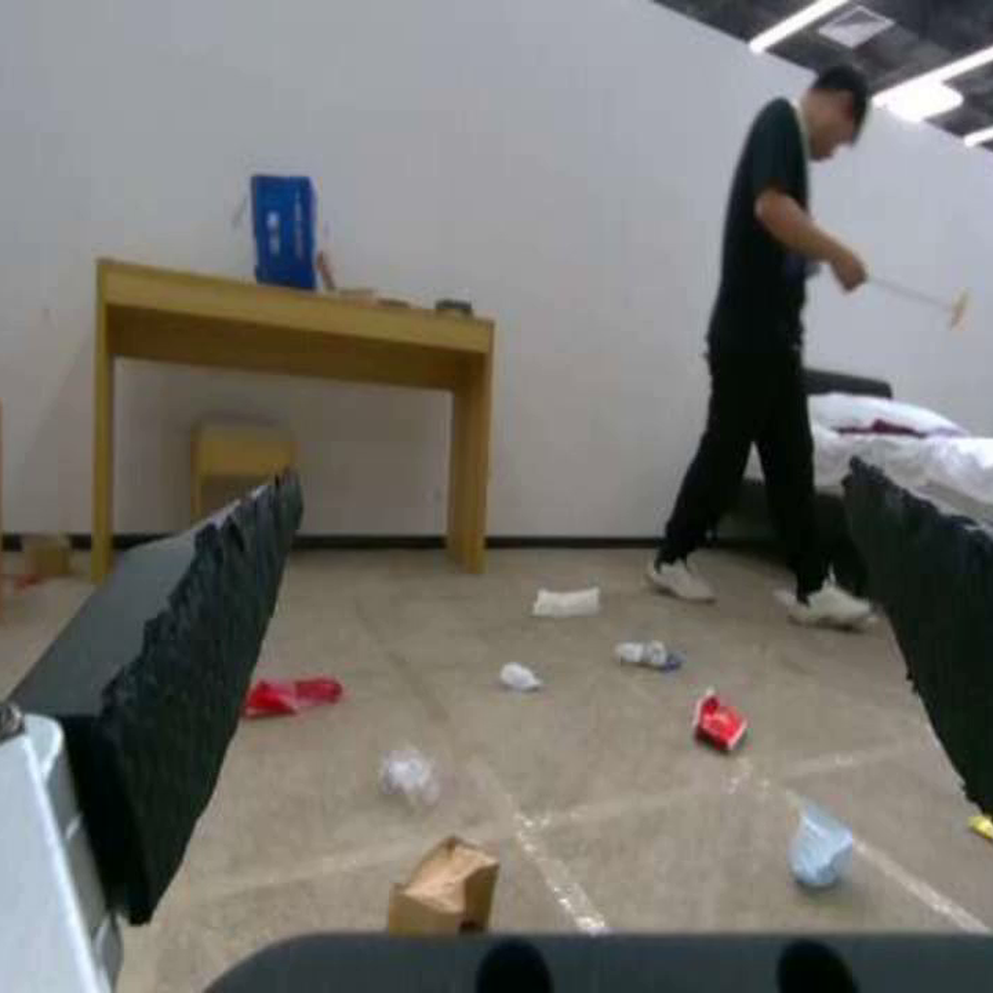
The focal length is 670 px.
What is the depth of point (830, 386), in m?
4.05
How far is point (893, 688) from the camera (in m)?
1.90
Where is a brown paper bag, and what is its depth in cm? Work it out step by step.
Pixel: (446, 898)
Edges: (395, 886), (494, 886)
Span in pixels = 494 − 395 = 99 px
True span ≈ 12.5 cm
Depth = focal length × true span / span in pixels = 670 × 12.5 / 99 = 84.6 cm
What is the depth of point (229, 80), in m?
2.61
